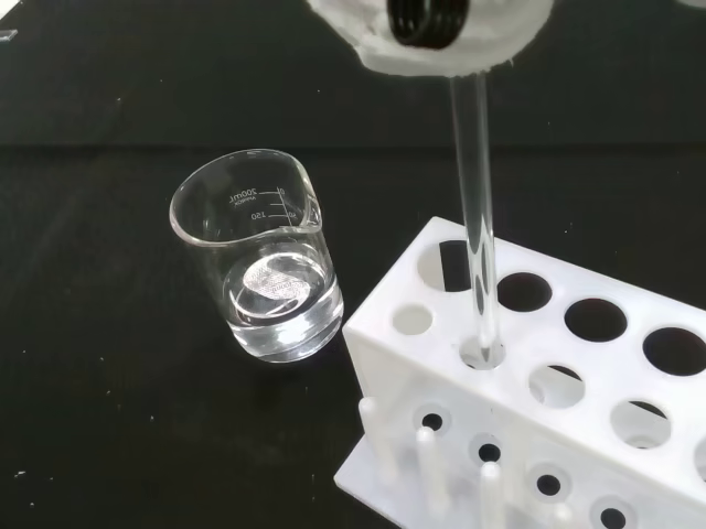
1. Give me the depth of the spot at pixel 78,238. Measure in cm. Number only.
47.5
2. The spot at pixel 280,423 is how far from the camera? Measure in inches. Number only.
13.7
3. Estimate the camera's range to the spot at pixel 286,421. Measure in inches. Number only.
13.7
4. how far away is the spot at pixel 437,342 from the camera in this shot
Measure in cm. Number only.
25.6
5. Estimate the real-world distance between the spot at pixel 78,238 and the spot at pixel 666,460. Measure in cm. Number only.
40.0
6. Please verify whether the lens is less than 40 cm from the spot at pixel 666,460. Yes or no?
Yes.
